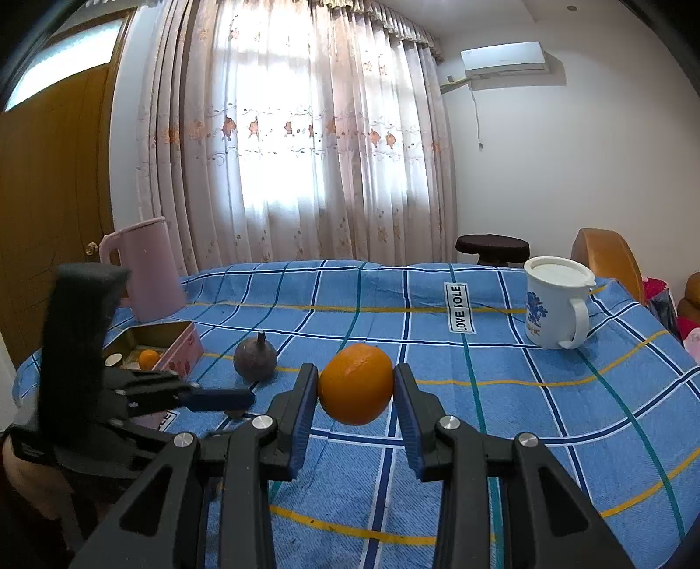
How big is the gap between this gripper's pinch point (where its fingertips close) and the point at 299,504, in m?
0.107

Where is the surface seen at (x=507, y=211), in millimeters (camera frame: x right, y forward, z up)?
(1382, 2021, 802)

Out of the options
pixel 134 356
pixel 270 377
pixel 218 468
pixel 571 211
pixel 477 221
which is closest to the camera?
pixel 218 468

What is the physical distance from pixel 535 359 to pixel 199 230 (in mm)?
1247

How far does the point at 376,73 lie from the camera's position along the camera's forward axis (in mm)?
1401

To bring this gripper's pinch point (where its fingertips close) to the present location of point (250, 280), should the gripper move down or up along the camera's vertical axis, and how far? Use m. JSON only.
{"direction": "up", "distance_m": 0.079}

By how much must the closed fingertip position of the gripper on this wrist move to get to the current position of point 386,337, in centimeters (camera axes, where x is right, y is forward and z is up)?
(4.2, 21.5, -1.0)

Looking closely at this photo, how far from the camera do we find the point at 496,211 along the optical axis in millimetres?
2095

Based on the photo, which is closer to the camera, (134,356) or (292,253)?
(134,356)

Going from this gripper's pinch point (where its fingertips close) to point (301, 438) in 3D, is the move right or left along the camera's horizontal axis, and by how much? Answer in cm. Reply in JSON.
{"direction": "left", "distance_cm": 1.8}

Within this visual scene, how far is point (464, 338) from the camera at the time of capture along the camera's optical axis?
323mm

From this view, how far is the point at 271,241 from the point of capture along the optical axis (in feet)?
4.292

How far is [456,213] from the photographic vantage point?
2.341 m

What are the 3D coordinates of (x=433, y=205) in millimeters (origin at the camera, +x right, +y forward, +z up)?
(668, 2072, 795)

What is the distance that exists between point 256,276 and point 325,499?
1.466ft

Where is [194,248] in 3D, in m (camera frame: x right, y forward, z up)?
(-0.717, 1.044, 0.237)

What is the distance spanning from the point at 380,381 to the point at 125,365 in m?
0.415

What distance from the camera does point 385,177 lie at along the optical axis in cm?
171.2

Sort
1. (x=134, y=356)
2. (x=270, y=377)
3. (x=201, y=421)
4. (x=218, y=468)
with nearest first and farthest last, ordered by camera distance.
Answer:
(x=218, y=468) < (x=201, y=421) < (x=270, y=377) < (x=134, y=356)

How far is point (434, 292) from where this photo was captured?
39.1 centimetres

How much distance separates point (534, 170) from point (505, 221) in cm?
56.7

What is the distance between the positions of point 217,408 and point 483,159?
2633 mm

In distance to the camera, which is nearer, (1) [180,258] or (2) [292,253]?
(1) [180,258]

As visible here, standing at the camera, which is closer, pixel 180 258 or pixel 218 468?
pixel 218 468

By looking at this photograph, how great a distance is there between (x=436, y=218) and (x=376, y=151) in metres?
0.823

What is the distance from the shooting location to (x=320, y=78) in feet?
3.798

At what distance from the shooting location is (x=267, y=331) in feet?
1.275
